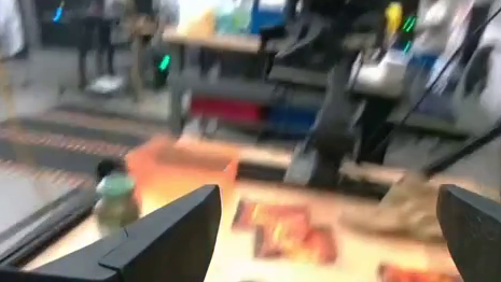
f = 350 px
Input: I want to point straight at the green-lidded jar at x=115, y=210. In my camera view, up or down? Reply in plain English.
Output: Direction: down.
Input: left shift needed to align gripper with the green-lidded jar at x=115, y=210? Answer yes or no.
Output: yes
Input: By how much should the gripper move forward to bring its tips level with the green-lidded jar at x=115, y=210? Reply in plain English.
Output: 28.5 centimetres or so.
